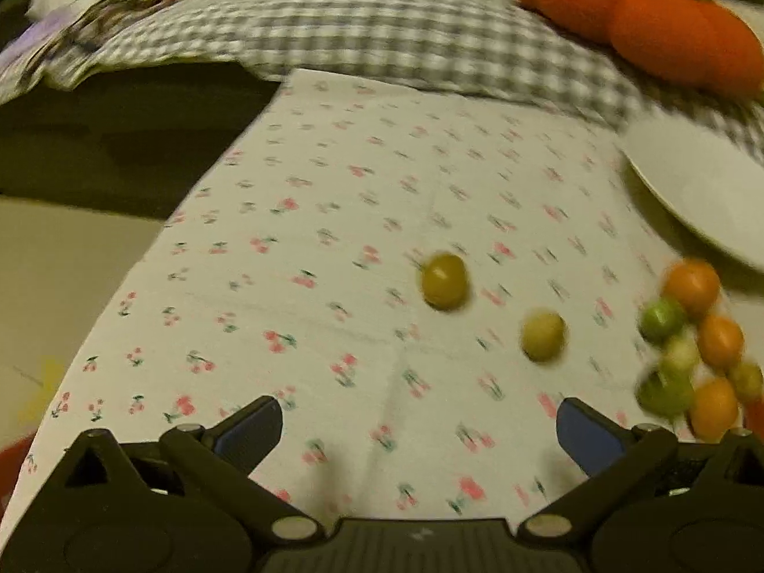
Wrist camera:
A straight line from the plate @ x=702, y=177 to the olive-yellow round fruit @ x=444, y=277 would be 310mm long.
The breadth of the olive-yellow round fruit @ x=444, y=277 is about 27mm.
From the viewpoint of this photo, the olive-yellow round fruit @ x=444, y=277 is 237mm away.
